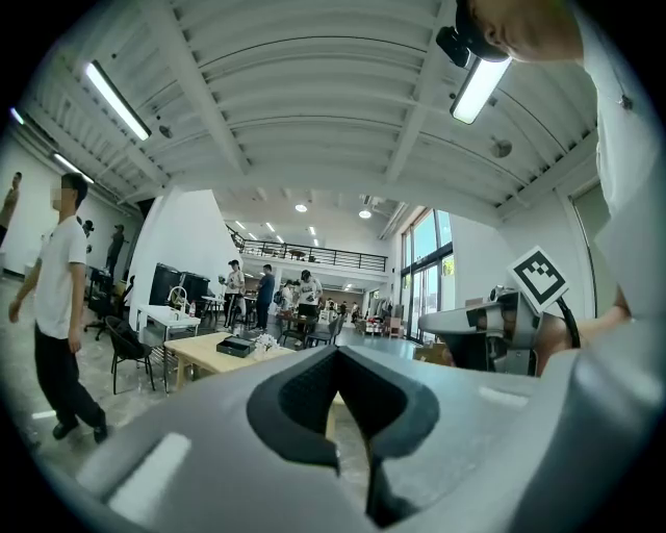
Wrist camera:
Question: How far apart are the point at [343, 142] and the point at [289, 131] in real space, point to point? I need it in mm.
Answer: roughly 583 mm

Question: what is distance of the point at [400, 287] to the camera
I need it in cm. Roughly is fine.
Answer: roughly 610 cm

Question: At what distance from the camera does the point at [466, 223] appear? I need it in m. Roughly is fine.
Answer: roughly 2.53 m

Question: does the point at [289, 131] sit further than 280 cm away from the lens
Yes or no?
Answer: no

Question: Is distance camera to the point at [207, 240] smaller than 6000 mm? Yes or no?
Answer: yes

